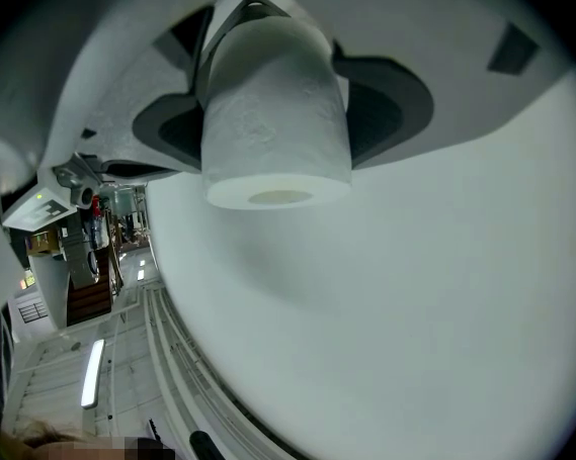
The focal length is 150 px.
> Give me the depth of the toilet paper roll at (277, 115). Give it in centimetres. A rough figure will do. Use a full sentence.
The depth at the toilet paper roll at (277, 115) is 7 cm.
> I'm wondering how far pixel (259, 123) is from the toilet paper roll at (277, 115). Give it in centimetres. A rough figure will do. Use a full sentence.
The straight-line distance between the toilet paper roll at (277, 115) and pixel (259, 123) is 1 cm.
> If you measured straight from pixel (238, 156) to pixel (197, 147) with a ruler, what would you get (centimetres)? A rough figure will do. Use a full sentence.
The direct distance between pixel (238, 156) and pixel (197, 147) works out to 4 cm.
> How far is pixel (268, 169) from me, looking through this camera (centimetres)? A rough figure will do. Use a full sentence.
From where the picture was taken, pixel (268, 169) is about 6 cm away.
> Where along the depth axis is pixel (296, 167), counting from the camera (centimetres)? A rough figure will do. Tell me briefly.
In camera coordinates, pixel (296, 167) has a depth of 7 cm.
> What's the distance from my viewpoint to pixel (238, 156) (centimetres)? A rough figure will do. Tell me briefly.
Pixel (238, 156) is at a depth of 7 cm.
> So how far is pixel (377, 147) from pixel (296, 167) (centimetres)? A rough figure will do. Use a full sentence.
The segment joining pixel (377, 147) and pixel (296, 167) has a length of 5 cm.
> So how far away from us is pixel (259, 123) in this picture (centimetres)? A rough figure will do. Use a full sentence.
From the viewpoint of this photo, pixel (259, 123) is 7 cm away.
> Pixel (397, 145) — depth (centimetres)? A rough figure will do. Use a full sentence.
The estimated depth of pixel (397, 145) from the camera is 7 cm.
